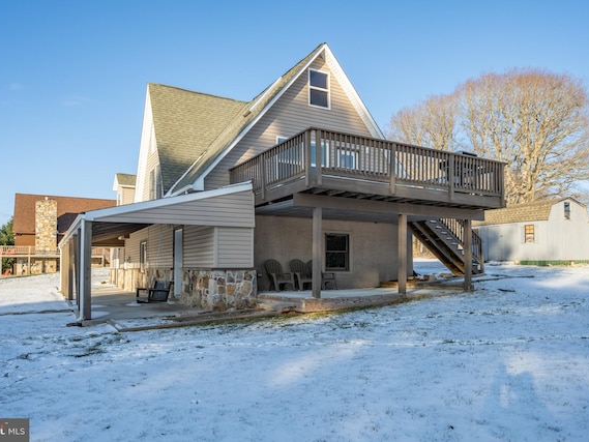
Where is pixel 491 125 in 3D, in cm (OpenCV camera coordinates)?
(1450, -702, 3496)

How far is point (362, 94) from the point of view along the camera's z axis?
15.7m

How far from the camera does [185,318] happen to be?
32.8 ft

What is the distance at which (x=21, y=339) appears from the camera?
8.17m

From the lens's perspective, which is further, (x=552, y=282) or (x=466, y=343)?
(x=552, y=282)

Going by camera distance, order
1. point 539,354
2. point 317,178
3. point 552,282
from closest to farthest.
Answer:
point 539,354, point 317,178, point 552,282

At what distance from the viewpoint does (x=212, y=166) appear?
1286cm

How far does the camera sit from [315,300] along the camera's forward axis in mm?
10358

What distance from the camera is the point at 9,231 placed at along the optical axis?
45417mm

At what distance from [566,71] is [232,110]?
2572cm

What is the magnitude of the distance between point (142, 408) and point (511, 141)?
116ft

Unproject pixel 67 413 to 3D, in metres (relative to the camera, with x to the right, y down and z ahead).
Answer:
(-2.07, 1.76, 4.29)

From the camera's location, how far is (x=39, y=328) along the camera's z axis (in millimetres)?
9399

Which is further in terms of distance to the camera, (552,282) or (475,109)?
(475,109)

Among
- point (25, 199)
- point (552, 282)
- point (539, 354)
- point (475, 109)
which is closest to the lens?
point (539, 354)

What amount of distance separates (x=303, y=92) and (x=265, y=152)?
12.4 ft

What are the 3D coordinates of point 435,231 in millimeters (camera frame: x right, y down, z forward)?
(4381, 322, 14742)

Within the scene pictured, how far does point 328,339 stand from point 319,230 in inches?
135

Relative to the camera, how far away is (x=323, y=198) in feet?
34.9

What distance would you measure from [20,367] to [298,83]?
1098 centimetres

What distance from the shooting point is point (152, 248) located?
663 inches

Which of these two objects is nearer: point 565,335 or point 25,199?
point 565,335

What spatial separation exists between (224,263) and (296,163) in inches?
121
